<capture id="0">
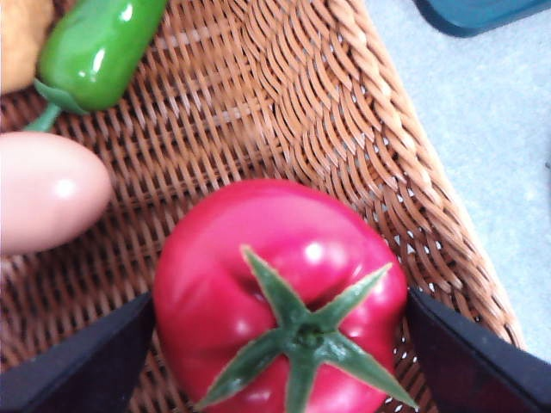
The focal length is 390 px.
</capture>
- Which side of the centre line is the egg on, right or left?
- left
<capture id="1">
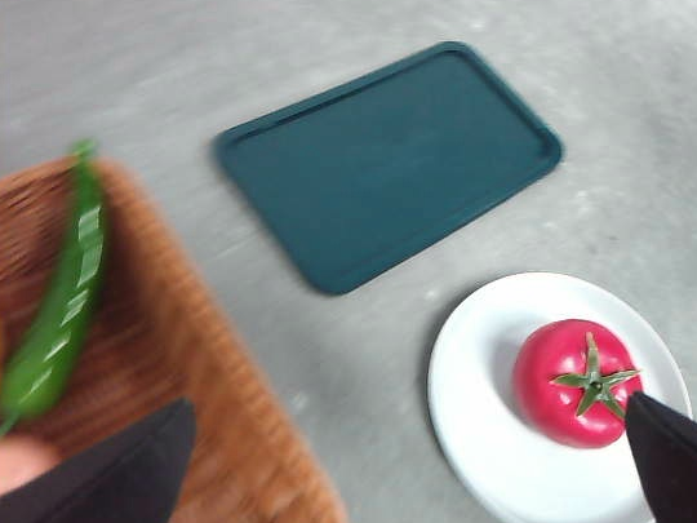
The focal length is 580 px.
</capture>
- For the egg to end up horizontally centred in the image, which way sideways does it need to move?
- right
